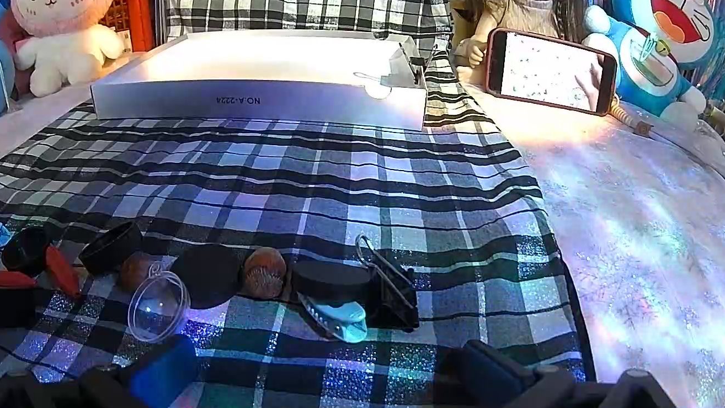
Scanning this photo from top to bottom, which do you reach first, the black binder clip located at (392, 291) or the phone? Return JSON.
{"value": "the phone"}
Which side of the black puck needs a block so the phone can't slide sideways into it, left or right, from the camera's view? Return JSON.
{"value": "right"}
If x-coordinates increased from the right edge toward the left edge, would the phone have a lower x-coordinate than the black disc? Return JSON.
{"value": "yes"}
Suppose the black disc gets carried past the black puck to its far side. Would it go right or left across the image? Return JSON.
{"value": "right"}
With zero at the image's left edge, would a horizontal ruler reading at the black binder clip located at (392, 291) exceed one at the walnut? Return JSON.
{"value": "yes"}
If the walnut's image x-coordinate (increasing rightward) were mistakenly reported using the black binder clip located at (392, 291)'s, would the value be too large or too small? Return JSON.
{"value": "too large"}
